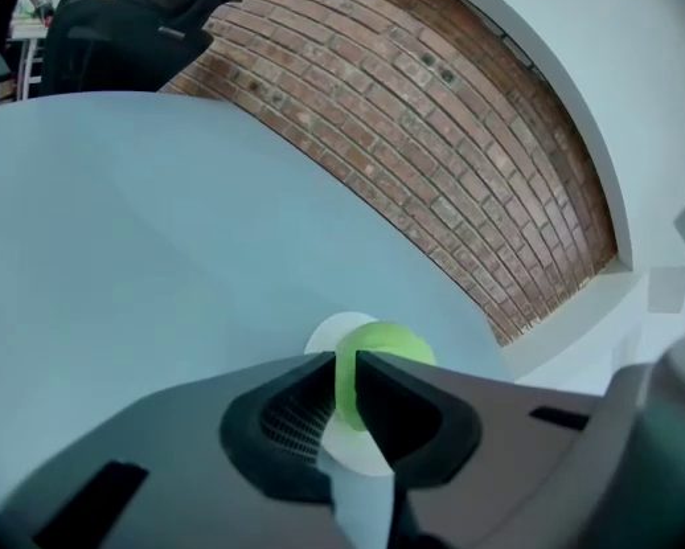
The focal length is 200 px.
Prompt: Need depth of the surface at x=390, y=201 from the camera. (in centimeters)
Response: 55.4 cm

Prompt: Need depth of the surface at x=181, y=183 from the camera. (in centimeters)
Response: 17.2 cm

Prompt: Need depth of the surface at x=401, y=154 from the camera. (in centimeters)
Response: 47.6 cm

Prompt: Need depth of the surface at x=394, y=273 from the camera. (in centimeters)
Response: 37.3 cm

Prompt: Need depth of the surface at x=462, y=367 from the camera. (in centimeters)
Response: 30.6 cm

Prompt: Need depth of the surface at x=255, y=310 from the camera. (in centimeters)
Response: 15.4 cm

